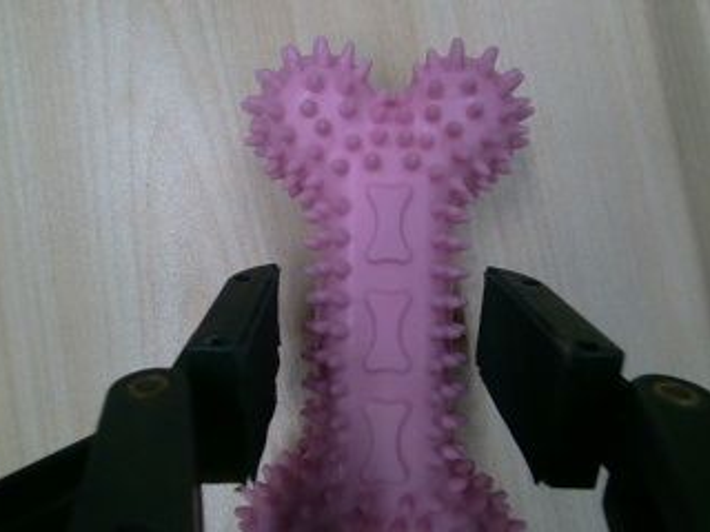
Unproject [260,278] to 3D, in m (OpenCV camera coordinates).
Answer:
(-0.017, 0.002, 0.088)

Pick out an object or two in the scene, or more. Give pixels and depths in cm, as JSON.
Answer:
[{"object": "pink spiked bone-shaped toy", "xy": [384, 209], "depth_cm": 8.1}]

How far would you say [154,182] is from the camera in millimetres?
122

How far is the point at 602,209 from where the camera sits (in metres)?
0.124

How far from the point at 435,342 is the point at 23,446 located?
11.1 cm

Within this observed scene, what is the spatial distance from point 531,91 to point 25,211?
0.134 metres

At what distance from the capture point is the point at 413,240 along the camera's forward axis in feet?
0.264

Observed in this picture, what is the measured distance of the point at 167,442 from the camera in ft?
0.180

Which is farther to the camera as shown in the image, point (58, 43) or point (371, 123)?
point (58, 43)

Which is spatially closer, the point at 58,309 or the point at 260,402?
the point at 260,402

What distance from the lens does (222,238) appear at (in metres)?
0.122

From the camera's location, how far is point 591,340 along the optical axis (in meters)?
0.070

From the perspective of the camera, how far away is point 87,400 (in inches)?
4.71

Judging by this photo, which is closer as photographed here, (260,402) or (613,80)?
(260,402)

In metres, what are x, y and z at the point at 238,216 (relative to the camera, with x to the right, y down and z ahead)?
(-0.030, -0.013, 0.122)

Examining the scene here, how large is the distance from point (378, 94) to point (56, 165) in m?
0.090

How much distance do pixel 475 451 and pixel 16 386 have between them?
118mm

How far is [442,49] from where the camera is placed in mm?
125
